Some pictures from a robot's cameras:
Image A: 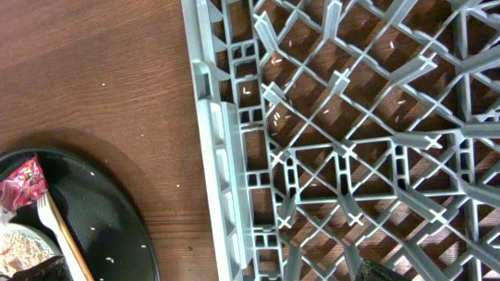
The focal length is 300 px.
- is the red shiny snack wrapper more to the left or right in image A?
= left
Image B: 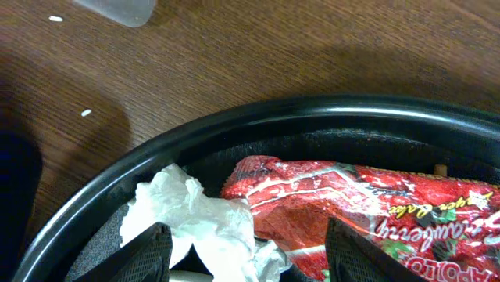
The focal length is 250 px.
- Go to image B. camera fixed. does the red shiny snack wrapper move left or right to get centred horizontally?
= left
